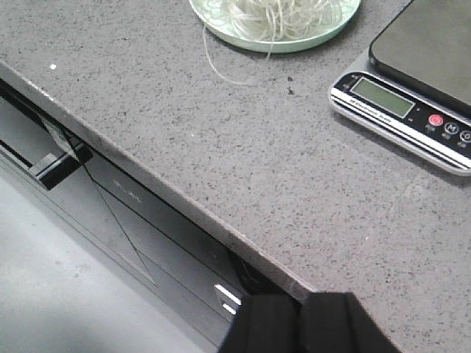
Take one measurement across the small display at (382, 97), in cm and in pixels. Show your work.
Real size ≈ 5.3 cm
Edges: (356, 84), (409, 111)
Size in pixels = √((409 − 356)² + (111 − 84)²) = 59 px
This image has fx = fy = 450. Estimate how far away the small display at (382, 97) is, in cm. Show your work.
Distance from the camera = focal length × real size ÷ size in pixels = 450 × 5.3 ÷ 59 = 40.4 cm
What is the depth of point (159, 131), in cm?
39.7
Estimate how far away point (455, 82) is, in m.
0.388
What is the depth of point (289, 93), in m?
0.425
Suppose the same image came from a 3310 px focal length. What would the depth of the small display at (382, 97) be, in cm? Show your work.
Distance from the camera = focal length × real size ÷ size in pixels = 3310 × 5.3 ÷ 59 = 297.3 cm
